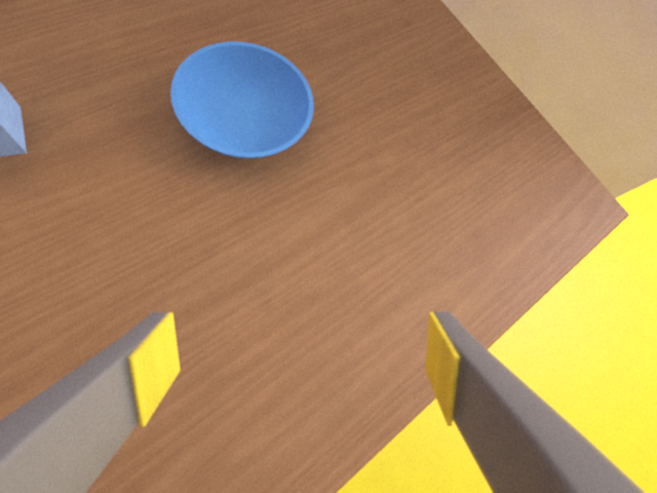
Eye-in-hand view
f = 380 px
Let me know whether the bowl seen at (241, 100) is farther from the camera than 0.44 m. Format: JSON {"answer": false}
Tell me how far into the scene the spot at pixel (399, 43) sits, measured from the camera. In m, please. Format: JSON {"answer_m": 0.319}
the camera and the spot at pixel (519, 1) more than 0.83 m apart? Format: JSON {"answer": false}
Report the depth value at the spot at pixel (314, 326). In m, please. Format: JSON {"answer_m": 0.227}
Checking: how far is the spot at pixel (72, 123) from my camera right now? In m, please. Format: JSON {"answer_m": 0.234}
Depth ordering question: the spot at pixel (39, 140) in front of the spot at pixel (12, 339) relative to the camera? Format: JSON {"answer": false}
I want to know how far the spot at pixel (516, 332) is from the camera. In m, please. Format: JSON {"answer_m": 1.030}
